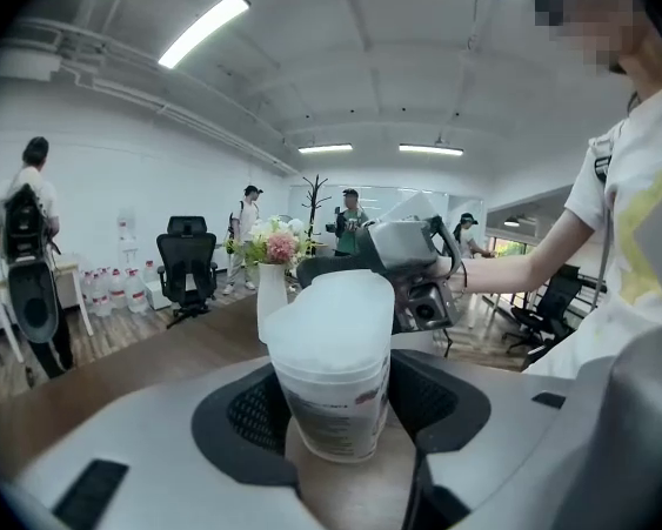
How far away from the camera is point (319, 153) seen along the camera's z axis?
14.686 feet

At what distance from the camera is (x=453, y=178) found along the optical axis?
3480 millimetres

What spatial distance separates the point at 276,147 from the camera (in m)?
4.106

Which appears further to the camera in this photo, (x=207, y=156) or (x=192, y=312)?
(x=207, y=156)

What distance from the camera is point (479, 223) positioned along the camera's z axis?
3398 mm

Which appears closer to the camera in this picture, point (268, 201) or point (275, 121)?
point (275, 121)

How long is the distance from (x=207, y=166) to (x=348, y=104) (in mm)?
2913

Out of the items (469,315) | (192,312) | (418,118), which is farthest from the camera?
(418,118)

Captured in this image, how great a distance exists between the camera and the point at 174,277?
4.154ft

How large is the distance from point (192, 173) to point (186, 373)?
3432 millimetres

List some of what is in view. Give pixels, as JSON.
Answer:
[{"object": "frosted white lid", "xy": [332, 314]}, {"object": "cotton swab container", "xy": [335, 382]}]

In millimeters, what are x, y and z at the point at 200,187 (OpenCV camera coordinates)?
(-2317, -1370, 2627)

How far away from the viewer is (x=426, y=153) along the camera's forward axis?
3.584 meters

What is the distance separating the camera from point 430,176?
367.1cm

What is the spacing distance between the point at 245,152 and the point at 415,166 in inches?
156.78

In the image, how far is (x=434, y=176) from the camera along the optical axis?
11.932ft

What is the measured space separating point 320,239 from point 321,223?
1.345 ft

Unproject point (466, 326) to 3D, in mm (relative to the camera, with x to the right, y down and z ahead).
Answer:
(1847, 844, 1995)
